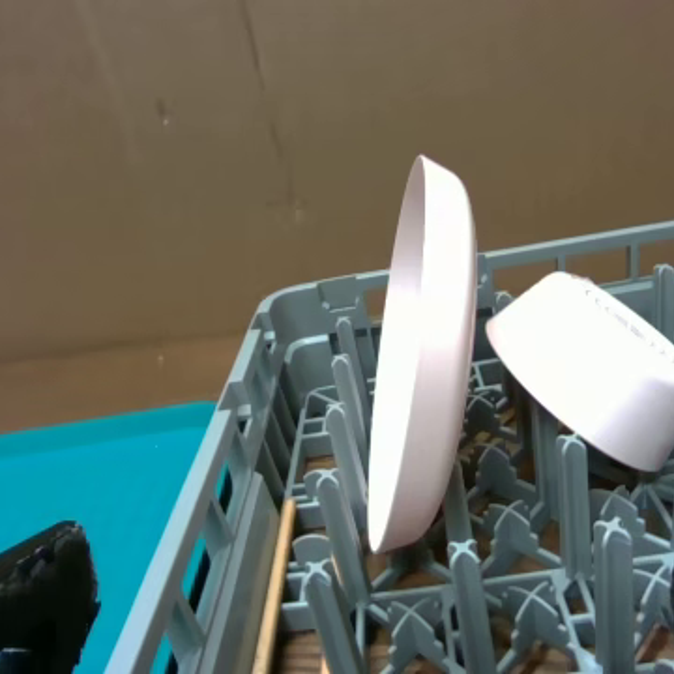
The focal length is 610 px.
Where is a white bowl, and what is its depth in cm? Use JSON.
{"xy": [420, 390], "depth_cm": 20.6}
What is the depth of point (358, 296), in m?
0.451
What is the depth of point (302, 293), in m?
0.449
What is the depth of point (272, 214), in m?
0.601
